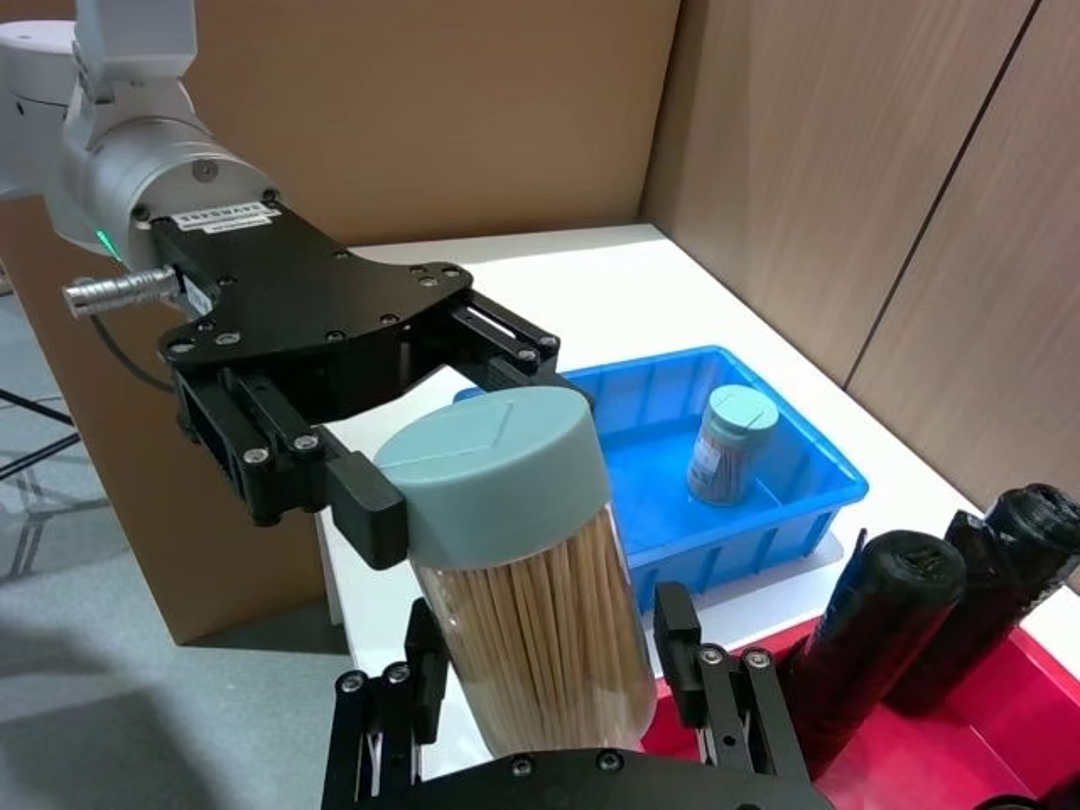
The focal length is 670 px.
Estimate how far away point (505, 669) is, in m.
0.15
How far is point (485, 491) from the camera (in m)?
0.13
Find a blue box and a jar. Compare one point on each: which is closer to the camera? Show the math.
Blue box: at (687, 540), depth ≈ 38.9 cm
Jar: at (500, 476), depth ≈ 13.1 cm
Comparison: 13.1 < 38.9
Answer: jar
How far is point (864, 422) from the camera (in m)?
0.61
